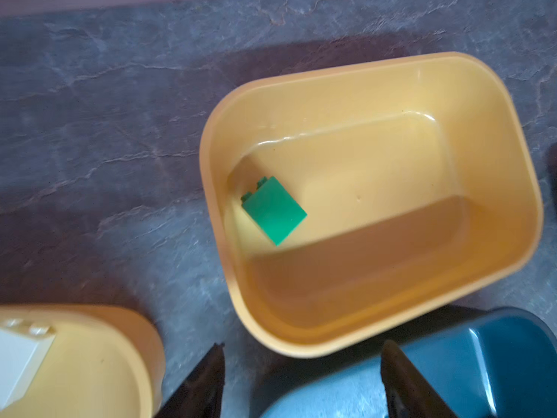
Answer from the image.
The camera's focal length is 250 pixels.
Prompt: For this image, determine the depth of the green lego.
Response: 18.3 centimetres.

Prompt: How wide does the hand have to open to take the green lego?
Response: 3.9 centimetres.

